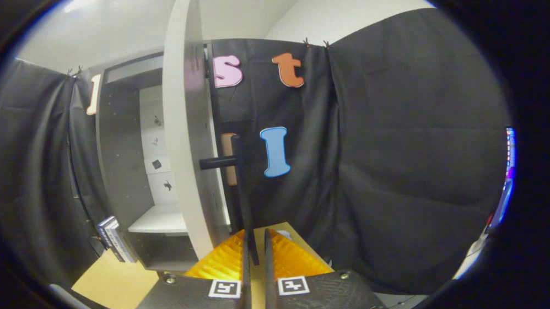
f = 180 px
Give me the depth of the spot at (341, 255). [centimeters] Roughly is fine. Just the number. 115
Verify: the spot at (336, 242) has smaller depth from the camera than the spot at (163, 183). No.
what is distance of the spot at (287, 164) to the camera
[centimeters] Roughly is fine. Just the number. 107
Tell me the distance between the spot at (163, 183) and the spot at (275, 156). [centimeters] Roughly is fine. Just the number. 62
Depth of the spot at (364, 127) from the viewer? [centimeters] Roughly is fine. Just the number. 100
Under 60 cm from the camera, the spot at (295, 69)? No.
